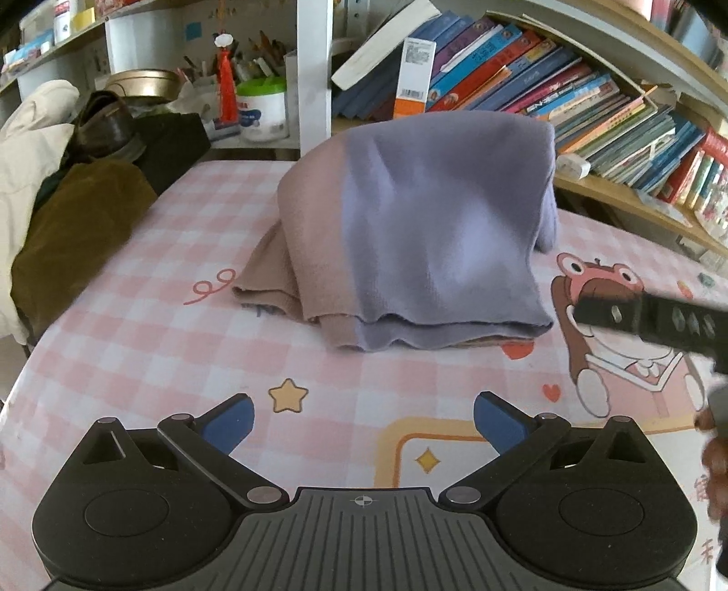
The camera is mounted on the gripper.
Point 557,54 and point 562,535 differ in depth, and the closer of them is point 562,535.
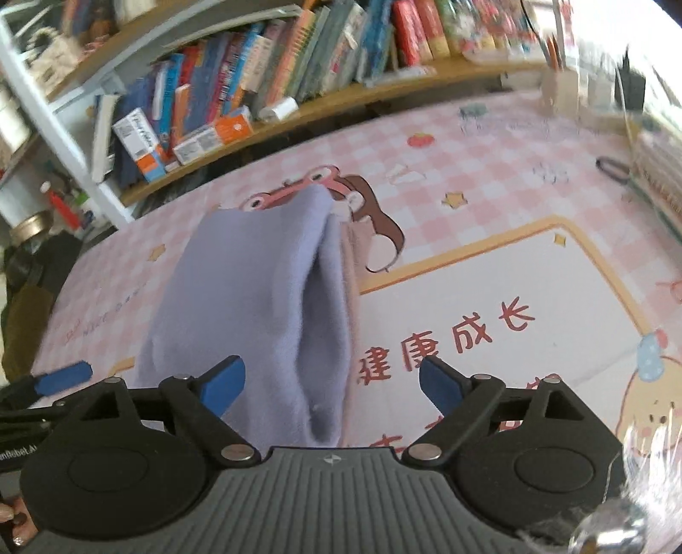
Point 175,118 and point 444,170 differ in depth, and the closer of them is point 444,170.
